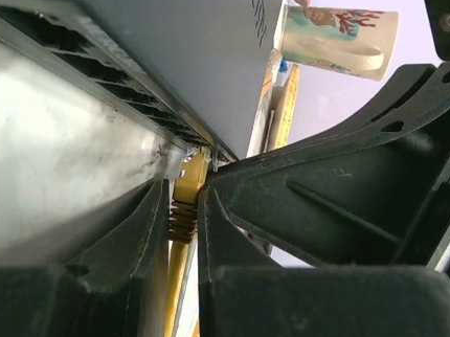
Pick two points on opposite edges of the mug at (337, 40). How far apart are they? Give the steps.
Real size ≈ 8.3 cm
Edges: (333, 70), (342, 8)
Size in pixels = √((342 − 333)² + (70 − 8)²) = 63 px
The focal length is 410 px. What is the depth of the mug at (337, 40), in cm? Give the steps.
Depth = focal length × real size ÷ size in pixels = 410 × 8.3 ÷ 63 = 54.0 cm
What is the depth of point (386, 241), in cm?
16.1
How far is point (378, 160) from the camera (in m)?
0.165
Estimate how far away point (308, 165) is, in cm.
16.1
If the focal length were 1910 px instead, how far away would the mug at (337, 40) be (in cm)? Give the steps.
Depth = focal length × real size ÷ size in pixels = 1910 × 8.3 ÷ 63 = 251.6 cm
